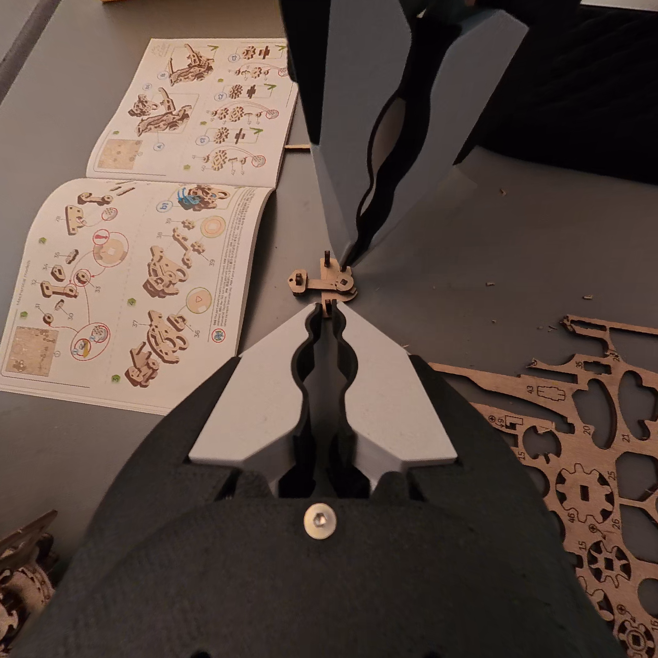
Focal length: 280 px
Please compare the surface at (110,343) and the cut-out plywood sheet seen at (569,427) and say which is nearer to the camera. The cut-out plywood sheet seen at (569,427).
When you look at this picture and think about how far things are from the camera, which would you say is nearer, the grey table seen at (498,249) or the surface at (346,344)? The surface at (346,344).
Need depth of the little wooden assembly seen at (322,283) from the camera. 15.7 cm.
Calculate the distance from the grey table seen at (498,249) to the cut-out plywood sheet seen at (569,427). 9.9 cm.
So how far is the little wooden assembly seen at (322,283) from the surface at (346,344)? 6.4 cm.
